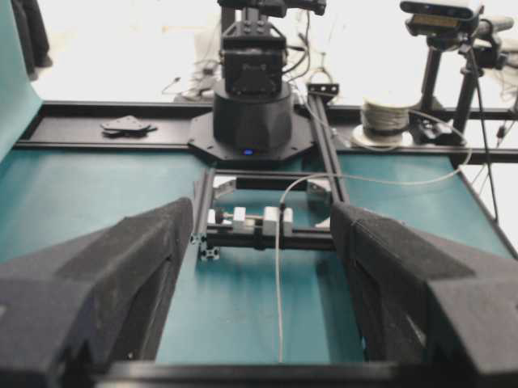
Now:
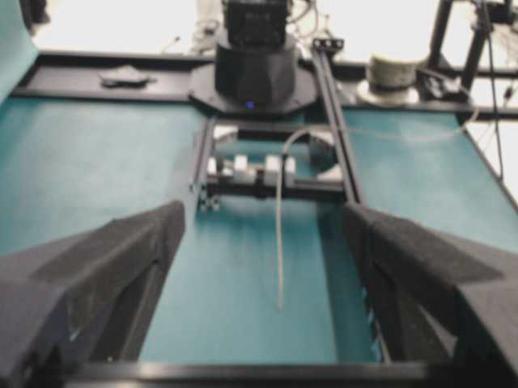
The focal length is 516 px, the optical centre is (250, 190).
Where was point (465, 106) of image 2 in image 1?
[459, 147]
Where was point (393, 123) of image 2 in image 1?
[388, 167]
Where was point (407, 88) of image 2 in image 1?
[401, 131]
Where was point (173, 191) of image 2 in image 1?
hidden
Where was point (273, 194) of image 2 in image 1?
[272, 244]
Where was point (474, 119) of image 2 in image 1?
[468, 160]
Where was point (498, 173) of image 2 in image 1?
[493, 215]
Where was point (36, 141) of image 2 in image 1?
[39, 193]
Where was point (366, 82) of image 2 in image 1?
[361, 126]
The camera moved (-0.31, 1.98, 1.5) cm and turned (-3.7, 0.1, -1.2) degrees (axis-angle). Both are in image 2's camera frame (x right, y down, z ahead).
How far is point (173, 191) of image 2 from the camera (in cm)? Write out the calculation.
Same point in image 1: hidden, so can't triangulate
Depth by eye ≈ 62.0 cm
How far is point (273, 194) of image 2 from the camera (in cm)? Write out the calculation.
Same point in image 1: (272, 244)
Lens distortion: small
With the camera's turn undone = (272, 244) rotated by (3.7, -0.1, 1.2) degrees = (270, 211)
Shift in y = 211 − 194 = 17 px
Pixels from centre = 211 − 190 = 21 px
Depth = (focal length × move down − pixels from centre × move ahead) ÷ shift = (516 × 1.98 − 21 × 1.5) ÷ 17 = (1021.68 − 31.5) ÷ 17 = 990.18 ÷ 17 = 58.2 cm
